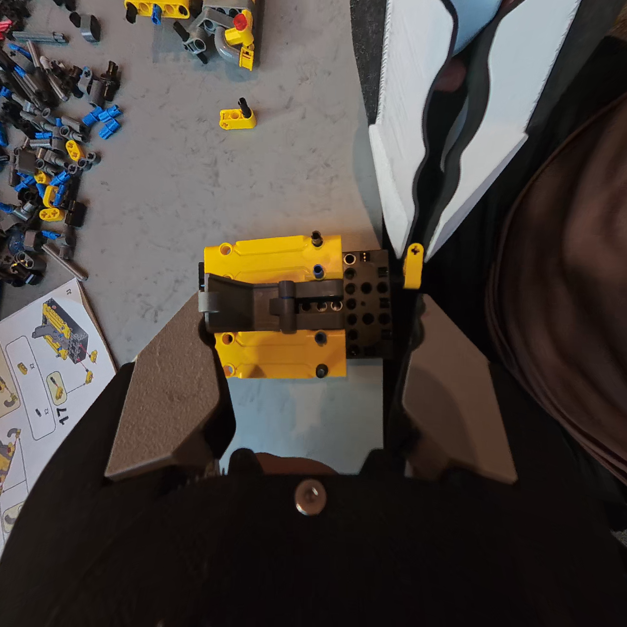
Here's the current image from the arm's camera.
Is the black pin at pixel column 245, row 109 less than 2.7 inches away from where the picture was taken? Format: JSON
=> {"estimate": false}
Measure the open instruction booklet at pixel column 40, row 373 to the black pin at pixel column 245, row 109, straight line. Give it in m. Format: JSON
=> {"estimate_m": 0.222}
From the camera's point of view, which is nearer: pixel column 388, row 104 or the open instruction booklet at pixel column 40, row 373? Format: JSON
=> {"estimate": "pixel column 388, row 104"}
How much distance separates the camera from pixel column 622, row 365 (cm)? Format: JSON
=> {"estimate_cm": 15.8}
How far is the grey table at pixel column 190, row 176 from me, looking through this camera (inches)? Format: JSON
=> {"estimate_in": 7.0}
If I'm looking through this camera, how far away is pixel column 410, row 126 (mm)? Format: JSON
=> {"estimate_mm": 111}
